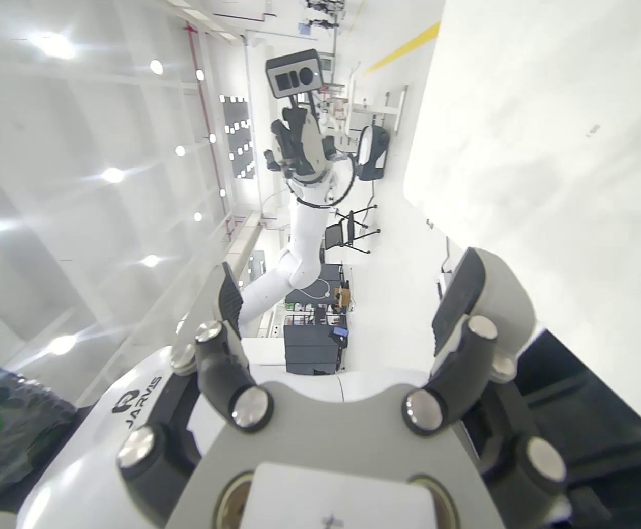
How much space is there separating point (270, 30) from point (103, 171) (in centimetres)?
545.6

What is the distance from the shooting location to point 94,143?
454.7cm

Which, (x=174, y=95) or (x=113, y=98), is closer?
(x=113, y=98)

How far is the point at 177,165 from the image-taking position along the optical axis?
624.6cm

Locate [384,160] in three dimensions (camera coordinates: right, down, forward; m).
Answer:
(0.876, -1.398, 2.868)

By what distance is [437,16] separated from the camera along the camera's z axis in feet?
5.28

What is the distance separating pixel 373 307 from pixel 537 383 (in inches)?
109.67

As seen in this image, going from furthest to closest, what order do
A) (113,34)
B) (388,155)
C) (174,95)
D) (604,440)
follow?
(174,95) > (113,34) > (388,155) > (604,440)

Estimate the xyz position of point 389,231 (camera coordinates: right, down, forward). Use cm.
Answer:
(86.4, -40.9, 271.1)

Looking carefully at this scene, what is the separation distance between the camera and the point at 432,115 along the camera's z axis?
508 millimetres

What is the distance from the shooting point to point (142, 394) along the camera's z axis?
1.293 ft

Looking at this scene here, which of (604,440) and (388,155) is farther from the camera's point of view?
(388,155)

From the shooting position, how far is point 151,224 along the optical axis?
5688 mm

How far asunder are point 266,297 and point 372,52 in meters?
4.70

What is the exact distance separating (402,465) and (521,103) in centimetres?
44.0

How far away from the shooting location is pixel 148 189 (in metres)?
5.58

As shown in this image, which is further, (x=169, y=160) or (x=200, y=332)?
(x=169, y=160)

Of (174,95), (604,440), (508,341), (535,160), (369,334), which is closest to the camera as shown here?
(508,341)

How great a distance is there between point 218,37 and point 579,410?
9487 millimetres

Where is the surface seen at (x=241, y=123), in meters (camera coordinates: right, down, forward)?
(-2.427, -4.404, 6.974)

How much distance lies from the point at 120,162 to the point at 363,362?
6.25 m

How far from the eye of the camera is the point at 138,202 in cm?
538.3

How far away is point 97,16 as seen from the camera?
430.9 cm
